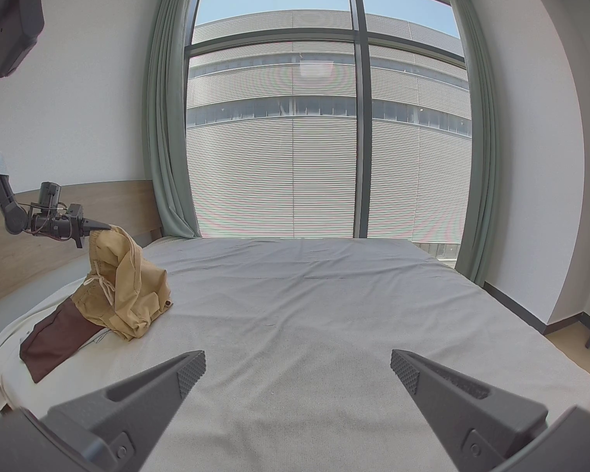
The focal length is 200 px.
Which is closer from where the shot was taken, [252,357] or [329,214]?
[252,357]

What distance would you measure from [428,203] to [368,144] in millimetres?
664

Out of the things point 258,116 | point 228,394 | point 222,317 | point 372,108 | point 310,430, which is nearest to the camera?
point 310,430

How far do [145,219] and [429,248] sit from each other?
7.448ft

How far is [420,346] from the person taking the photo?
0.40 m

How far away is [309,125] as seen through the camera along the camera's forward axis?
4.689ft

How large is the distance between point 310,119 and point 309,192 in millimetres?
557

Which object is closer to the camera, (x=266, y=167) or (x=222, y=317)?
(x=222, y=317)

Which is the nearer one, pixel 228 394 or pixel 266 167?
pixel 228 394

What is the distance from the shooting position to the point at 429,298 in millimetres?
613

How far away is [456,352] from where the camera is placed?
0.35 metres

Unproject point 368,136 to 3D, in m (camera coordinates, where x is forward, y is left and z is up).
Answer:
(1.307, -0.514, 0.712)

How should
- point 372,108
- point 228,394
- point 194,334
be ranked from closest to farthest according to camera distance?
1. point 228,394
2. point 194,334
3. point 372,108

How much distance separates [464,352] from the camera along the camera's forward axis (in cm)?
34.7

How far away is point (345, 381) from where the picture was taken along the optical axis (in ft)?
1.07

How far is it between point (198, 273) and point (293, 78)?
1537 millimetres

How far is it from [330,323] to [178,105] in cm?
172.1

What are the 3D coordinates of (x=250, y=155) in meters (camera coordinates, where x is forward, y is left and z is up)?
(1.470, 0.341, 0.619)

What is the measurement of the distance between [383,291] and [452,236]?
1275mm

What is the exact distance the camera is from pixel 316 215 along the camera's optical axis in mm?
1581

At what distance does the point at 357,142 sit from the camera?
1.43 m

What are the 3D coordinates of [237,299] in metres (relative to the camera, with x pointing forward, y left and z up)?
(0.642, 0.197, -0.213)

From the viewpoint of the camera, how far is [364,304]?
23.86 inches
